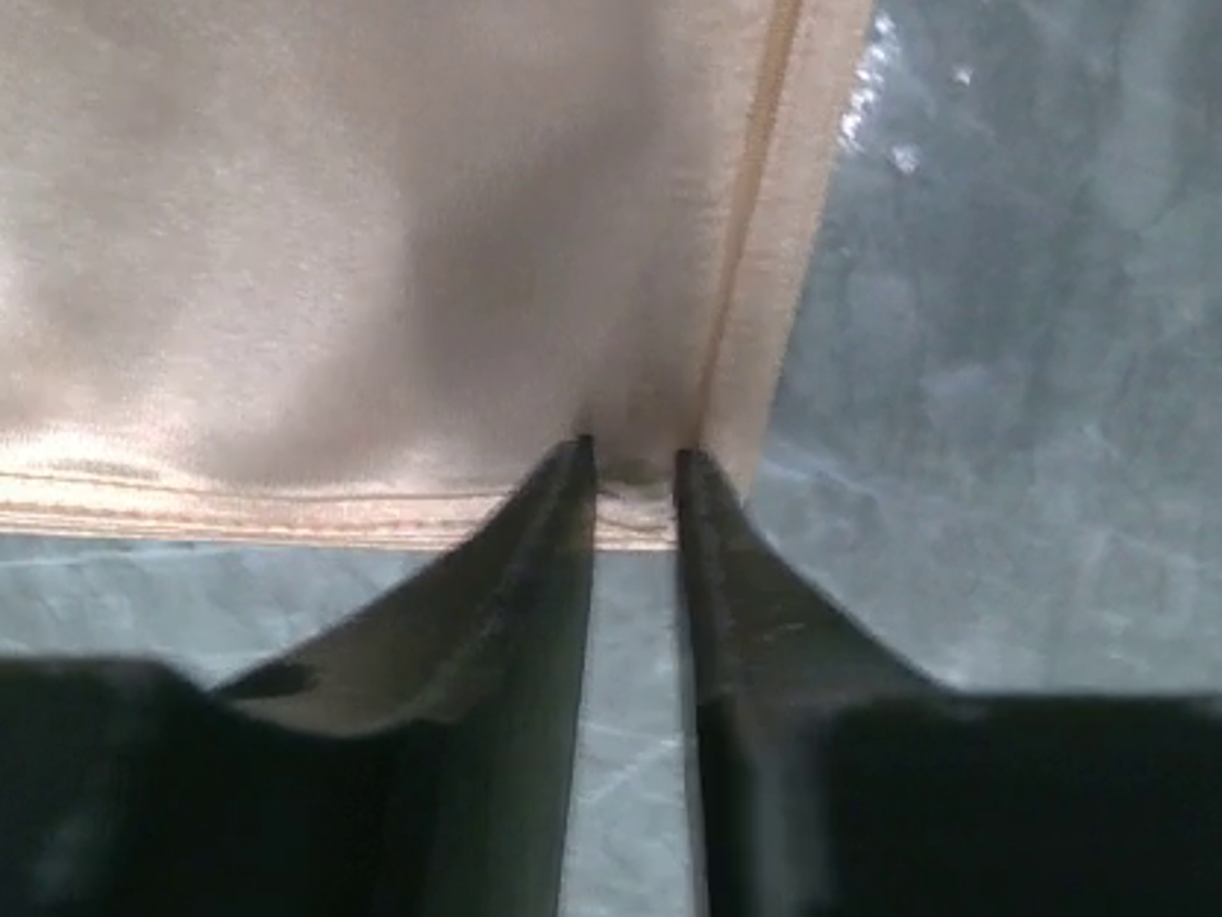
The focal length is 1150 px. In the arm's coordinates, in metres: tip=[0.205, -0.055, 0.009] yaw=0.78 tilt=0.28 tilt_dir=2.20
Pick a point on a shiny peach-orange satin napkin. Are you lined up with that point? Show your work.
Shiny peach-orange satin napkin: pixel (304, 42)
Spot straight below the gripper: (634, 450)
Error right in the picture: about -0.034 m
Error up in the picture: about 0.057 m
Picture right, in the arm's axes = (cos(yaw), sin(yaw)) = (cos(0.78), sin(0.78)) = (0.711, 0.703)
Picture up, in the arm's axes = (-sin(yaw), cos(yaw)) = (-0.703, 0.711)
Move = error right * picture right + error up * picture up = -0.034 * (0.711, 0.703) + 0.057 * (-0.703, 0.711) = (-0.064, 0.017) m
New position = tip + move = (0.205, -0.055) + (-0.064, 0.017) = (0.141, -0.038) m
Length of the move = sqrt((-0.064)^2 + 0.017^2) = 0.066 m
Lined up (within 0.02 m)? 0.066 >= 0.02, so no
